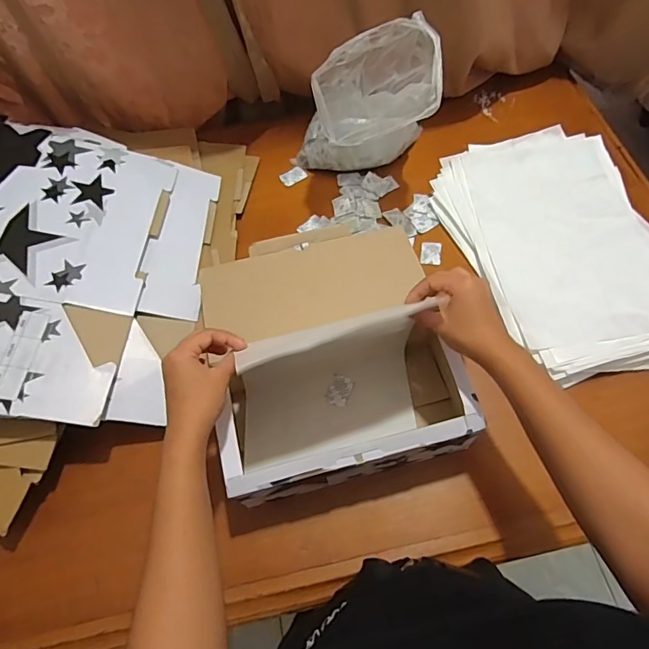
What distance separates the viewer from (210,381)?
0.443 meters

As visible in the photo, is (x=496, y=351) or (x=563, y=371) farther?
(x=563, y=371)

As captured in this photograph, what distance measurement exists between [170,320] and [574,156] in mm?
662

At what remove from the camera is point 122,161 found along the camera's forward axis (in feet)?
2.322

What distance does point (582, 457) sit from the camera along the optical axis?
1.244ft

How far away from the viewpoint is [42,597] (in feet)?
1.784

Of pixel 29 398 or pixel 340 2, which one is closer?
pixel 29 398

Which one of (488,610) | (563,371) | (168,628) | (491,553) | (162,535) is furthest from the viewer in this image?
(563,371)

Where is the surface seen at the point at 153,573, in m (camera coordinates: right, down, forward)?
(-0.130, 0.190, 0.356)

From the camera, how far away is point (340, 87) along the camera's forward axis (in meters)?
0.717

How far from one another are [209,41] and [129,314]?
0.431 m

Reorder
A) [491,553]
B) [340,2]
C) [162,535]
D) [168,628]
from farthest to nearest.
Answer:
[340,2]
[491,553]
[162,535]
[168,628]

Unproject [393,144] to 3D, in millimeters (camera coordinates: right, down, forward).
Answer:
(111, -290, 755)

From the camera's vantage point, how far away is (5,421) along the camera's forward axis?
1.812 feet

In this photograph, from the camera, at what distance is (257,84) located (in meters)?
0.762

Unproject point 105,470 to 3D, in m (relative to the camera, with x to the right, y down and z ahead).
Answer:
(-0.281, 0.188, 0.600)

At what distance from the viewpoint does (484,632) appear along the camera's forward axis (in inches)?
16.08

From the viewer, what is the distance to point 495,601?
1.365 ft

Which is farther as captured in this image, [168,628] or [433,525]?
[433,525]

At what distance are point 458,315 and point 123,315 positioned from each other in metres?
0.418

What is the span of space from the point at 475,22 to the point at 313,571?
2.518ft

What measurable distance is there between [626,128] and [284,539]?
2062 mm

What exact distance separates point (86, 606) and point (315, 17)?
0.834 meters
